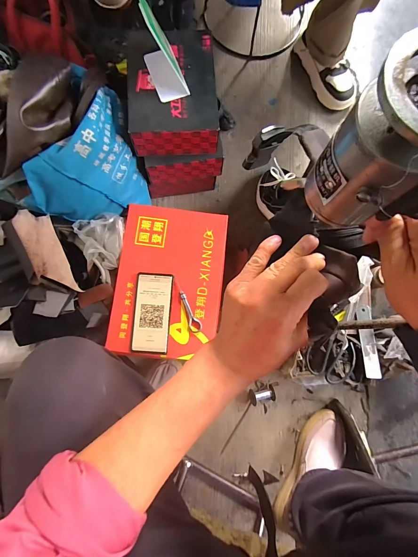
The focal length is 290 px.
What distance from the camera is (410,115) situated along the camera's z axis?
0.120 metres

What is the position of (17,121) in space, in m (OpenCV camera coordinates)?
(-0.295, -0.241, 0.439)

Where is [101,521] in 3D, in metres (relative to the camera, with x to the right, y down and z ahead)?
(-0.082, 0.187, 0.219)

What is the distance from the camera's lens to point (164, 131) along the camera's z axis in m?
0.516

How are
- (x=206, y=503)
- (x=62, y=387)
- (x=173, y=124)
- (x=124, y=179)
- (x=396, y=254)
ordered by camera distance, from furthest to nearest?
(x=206, y=503) > (x=124, y=179) > (x=173, y=124) > (x=62, y=387) > (x=396, y=254)

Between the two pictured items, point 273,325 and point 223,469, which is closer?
point 273,325

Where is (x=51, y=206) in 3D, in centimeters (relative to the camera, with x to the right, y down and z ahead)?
(-28.7, -13.1, 52.0)

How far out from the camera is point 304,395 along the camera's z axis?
0.677 metres

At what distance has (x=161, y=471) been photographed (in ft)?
0.837

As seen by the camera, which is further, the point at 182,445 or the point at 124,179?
the point at 124,179

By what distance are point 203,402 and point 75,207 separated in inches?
17.66

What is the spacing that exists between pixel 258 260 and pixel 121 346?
1.245ft

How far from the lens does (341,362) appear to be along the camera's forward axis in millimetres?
631

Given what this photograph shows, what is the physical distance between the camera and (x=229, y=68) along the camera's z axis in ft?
2.508

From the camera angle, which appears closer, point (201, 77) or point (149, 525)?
point (149, 525)

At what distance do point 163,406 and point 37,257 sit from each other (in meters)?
0.385

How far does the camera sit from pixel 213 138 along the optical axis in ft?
1.795

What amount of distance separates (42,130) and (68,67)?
0.373 ft

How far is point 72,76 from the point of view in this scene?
1.605ft

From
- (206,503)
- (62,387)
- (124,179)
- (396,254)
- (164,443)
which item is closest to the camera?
(396,254)

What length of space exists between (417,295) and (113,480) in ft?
0.945

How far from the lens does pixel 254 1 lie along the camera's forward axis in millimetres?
535

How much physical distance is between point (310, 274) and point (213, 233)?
374mm
